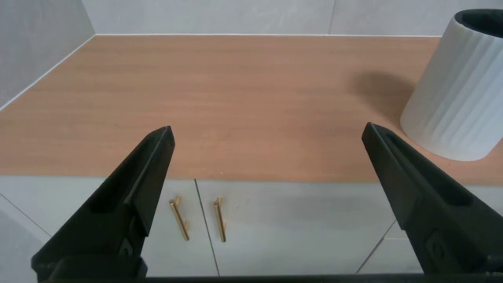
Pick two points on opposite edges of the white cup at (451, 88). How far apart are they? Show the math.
Real span: about 20.8 cm
Edge pixels: (451, 19), (451, 159)
Span in the image = 159 - 19 = 140 px
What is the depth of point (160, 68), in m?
0.625
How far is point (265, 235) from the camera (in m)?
0.554
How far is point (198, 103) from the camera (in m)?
0.515
